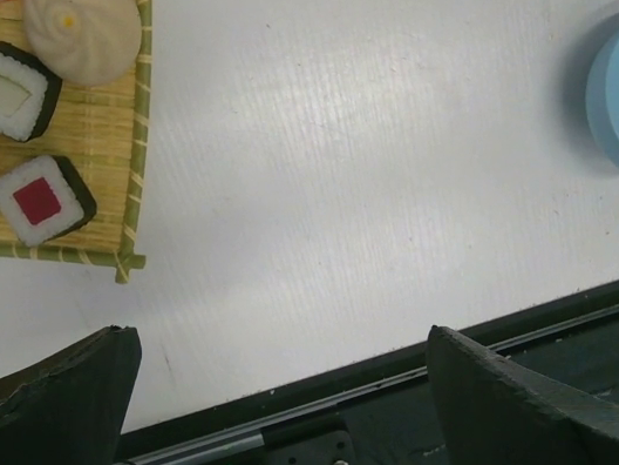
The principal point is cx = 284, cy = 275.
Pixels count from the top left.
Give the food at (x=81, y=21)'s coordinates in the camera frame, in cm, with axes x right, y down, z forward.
(-9.9, -12.6, 24.9)
